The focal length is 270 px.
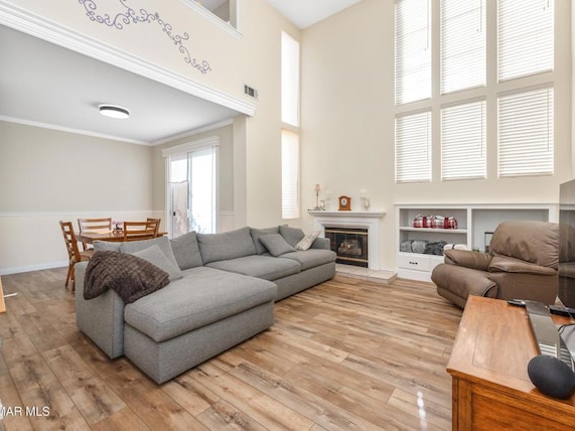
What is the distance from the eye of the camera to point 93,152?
19.5ft

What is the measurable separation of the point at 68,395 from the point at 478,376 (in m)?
2.20

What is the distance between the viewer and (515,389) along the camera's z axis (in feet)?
2.97

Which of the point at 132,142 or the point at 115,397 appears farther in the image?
the point at 132,142

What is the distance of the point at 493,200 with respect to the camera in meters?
3.62

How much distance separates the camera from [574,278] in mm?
1265

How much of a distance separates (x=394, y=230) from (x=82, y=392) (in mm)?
4136

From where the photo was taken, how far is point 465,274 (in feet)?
8.66

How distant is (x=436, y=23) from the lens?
4.09m

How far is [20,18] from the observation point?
2.43m

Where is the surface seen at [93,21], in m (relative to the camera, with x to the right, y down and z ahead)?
(-1.96, -1.97, 2.83)

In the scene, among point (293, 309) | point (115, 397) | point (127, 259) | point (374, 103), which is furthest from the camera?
point (374, 103)

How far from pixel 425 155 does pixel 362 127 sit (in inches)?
48.5

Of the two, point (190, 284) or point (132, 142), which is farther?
point (132, 142)

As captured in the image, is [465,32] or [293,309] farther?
[465,32]

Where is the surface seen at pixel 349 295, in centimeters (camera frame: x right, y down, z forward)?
(81, 102, 341)

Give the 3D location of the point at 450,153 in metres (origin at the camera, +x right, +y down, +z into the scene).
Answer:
(2.50, -0.95, 3.99)

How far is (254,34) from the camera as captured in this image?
4.62 meters

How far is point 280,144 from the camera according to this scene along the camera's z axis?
5.09m

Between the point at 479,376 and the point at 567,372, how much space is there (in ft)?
0.84

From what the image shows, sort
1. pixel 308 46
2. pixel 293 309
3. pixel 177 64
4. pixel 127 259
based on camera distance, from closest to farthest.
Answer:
pixel 127 259 < pixel 293 309 < pixel 177 64 < pixel 308 46

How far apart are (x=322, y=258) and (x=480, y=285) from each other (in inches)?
77.1

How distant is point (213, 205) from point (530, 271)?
16.1 ft
